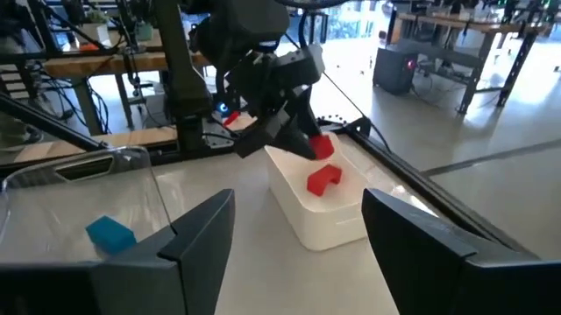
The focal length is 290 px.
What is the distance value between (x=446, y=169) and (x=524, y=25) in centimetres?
174.3

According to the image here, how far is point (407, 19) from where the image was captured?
341.0 centimetres

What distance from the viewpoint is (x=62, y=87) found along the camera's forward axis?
1.443 m

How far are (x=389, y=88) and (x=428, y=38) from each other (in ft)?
2.534

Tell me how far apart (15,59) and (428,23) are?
3.741 metres

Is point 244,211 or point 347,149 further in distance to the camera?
point 347,149

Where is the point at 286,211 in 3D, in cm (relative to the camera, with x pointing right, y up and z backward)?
(1.1, -8.6, -43.9)

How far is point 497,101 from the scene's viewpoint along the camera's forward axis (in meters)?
3.257

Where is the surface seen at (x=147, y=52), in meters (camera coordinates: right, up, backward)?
(-0.650, 0.507, -1.402)

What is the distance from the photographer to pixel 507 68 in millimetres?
3232

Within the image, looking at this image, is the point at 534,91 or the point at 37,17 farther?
the point at 534,91

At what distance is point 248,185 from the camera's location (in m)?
0.521

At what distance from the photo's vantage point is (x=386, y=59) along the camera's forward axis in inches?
132.59

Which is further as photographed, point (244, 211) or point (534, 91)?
point (534, 91)

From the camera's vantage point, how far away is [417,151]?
7.551 ft

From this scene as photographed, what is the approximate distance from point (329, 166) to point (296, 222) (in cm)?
15.1

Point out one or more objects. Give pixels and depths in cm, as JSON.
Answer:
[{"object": "tray", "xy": [316, 220], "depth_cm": 35.8}, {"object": "red block", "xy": [323, 178], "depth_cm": 49.5}]

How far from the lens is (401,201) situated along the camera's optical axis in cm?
9.1
